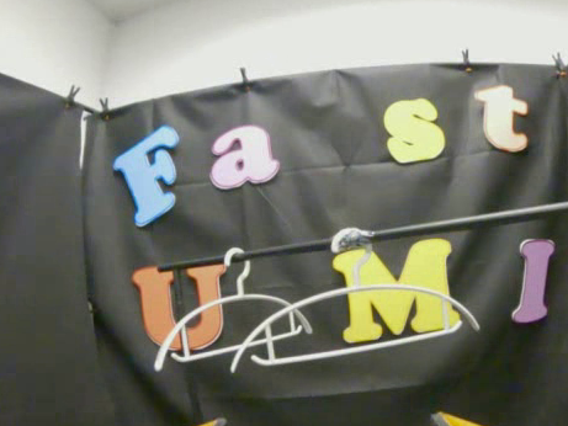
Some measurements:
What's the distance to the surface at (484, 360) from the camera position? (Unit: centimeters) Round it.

It's 93 centimeters away.

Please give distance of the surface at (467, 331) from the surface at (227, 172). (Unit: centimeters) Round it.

My estimate is 88 centimeters.

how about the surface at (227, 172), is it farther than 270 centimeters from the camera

No

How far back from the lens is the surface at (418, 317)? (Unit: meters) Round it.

Estimated at 1.00 meters.

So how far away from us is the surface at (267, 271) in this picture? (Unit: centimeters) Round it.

The depth is 111 centimeters.

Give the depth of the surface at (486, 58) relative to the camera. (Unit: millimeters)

Looks like 1154 millimeters.

